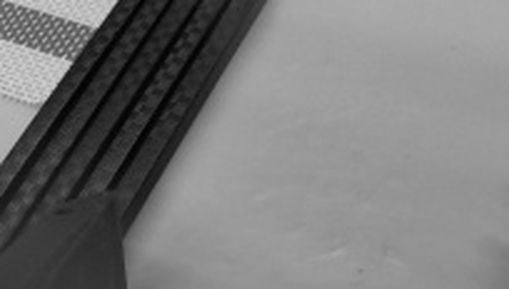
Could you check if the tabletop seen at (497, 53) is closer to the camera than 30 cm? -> yes
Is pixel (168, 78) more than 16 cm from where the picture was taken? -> no
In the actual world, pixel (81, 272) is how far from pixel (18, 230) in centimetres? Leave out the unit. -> 4.1
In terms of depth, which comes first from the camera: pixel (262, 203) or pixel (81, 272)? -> pixel (81, 272)
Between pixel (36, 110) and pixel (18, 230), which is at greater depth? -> pixel (36, 110)
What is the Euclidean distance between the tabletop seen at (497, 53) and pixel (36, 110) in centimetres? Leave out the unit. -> 10.9
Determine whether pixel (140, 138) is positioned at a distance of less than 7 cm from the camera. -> no
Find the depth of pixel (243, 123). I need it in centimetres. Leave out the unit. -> 12.2
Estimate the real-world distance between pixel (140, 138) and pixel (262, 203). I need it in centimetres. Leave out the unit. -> 3.0
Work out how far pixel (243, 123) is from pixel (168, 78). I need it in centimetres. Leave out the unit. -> 2.0
